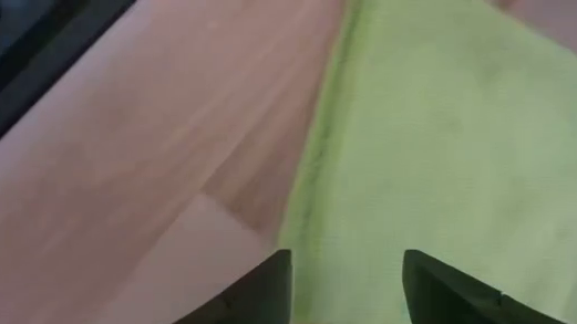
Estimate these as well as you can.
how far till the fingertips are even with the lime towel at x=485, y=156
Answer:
about 5.7 cm
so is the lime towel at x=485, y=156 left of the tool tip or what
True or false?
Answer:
false
